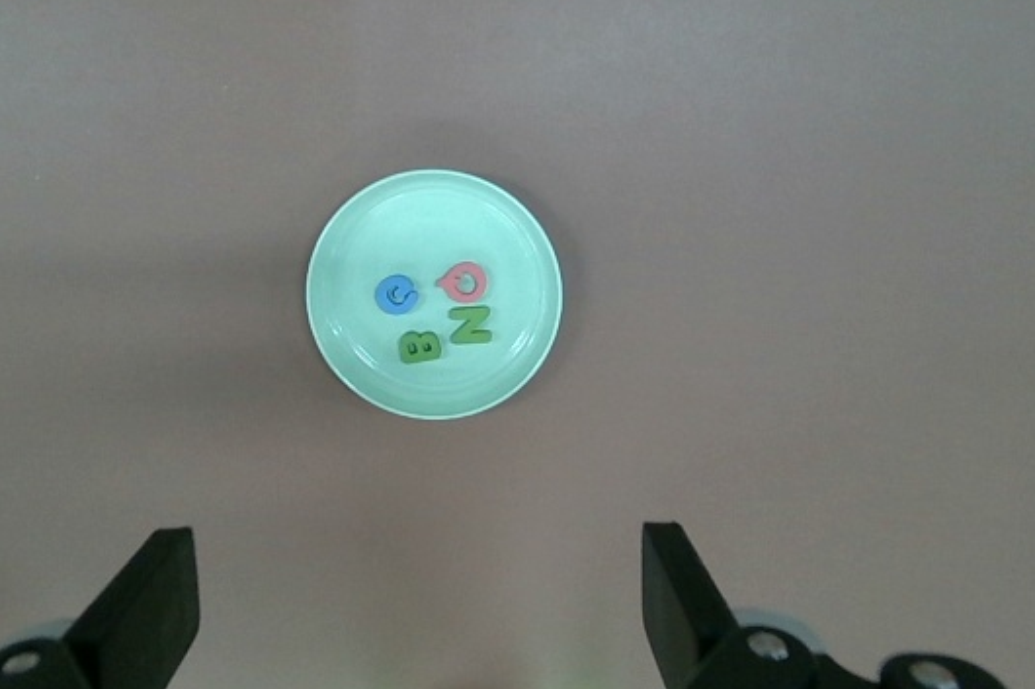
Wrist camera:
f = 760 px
* **the pale mint green plate - width:** 0.20 m
